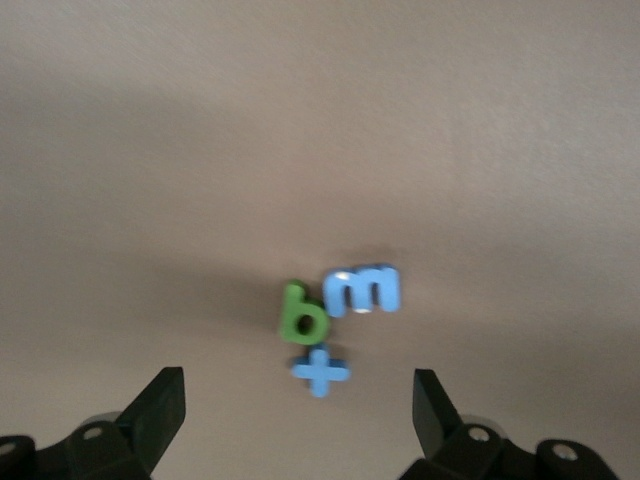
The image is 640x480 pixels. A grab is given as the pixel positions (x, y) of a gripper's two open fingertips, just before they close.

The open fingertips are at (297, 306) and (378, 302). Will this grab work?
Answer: No

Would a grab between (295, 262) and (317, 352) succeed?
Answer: No

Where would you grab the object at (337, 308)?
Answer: [[255, 301], [422, 300]]

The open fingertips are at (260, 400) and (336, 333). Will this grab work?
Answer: No

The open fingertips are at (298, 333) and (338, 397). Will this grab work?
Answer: No

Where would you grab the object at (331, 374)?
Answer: [[289, 391], [349, 340]]

